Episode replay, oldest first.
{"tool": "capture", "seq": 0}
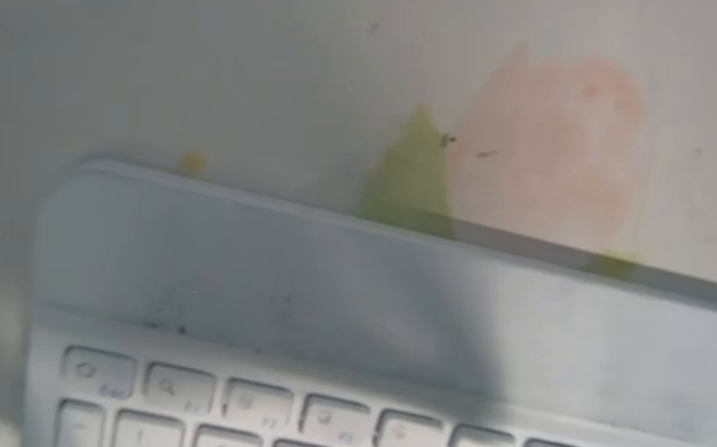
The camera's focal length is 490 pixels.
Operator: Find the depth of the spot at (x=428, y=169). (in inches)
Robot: The camera is 3.9 inches from the spot at (x=428, y=169).
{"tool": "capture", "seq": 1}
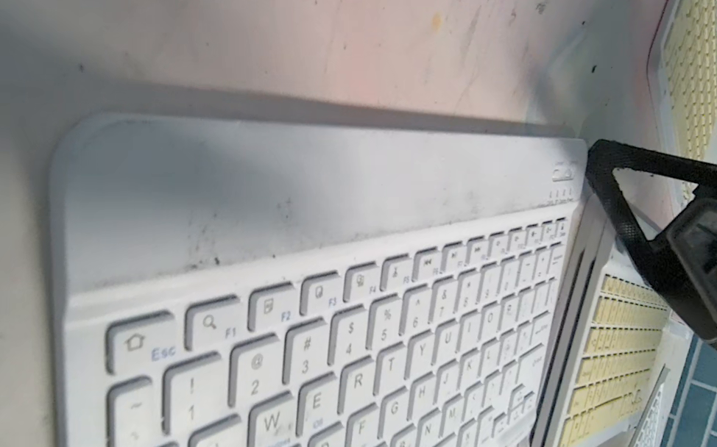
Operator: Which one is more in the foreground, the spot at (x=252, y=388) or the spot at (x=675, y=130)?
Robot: The spot at (x=252, y=388) is nearer the lens.
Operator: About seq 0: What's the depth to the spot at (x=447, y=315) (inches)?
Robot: The camera is 4.3 inches from the spot at (x=447, y=315).
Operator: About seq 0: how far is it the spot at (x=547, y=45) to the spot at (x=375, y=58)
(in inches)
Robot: They're about 1.3 inches apart.
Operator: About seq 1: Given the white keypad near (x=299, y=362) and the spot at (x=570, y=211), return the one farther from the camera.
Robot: It would be the spot at (x=570, y=211).
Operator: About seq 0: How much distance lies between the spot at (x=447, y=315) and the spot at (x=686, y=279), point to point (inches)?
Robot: approx 2.0 inches
